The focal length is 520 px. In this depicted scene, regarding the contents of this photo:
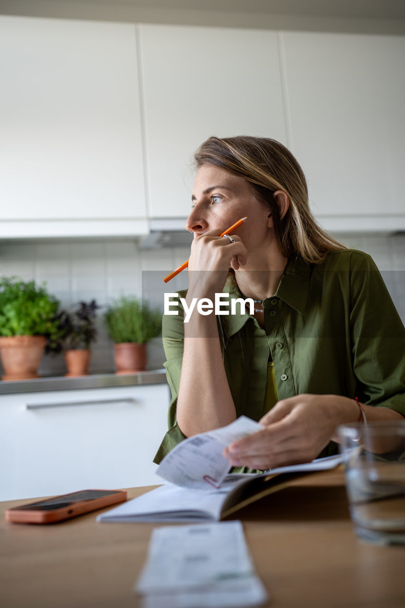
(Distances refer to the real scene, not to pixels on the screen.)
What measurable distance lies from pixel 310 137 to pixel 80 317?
1.38 m

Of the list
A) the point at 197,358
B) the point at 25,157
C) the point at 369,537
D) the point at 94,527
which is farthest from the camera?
the point at 25,157

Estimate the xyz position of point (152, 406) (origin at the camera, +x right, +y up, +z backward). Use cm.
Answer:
(-19, -40, -203)

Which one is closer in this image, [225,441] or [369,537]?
[369,537]

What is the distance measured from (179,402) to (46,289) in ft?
5.68

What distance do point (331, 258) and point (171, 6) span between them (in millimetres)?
2150

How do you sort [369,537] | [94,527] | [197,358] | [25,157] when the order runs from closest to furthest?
[369,537]
[94,527]
[197,358]
[25,157]

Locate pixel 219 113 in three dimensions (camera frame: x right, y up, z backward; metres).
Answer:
(0.08, 0.87, -2.39)

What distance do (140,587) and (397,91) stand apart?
8.95 ft

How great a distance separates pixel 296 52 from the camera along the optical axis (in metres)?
2.50

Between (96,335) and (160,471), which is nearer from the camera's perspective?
(160,471)

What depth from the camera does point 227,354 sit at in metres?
1.21

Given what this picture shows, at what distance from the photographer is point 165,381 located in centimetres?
205

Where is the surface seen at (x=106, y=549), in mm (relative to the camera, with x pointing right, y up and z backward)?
(-88, -226, -481)

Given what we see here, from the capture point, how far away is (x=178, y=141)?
2346 mm

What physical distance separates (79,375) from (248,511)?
1.83 meters

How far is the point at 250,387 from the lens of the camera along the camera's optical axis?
1.18 meters

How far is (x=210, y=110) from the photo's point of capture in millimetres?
2389

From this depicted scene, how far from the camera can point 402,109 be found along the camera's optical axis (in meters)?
2.56

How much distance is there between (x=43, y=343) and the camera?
7.39 ft

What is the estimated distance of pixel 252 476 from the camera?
671mm

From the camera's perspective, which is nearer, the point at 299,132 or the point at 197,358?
the point at 197,358

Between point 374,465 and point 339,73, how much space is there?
2.47 m
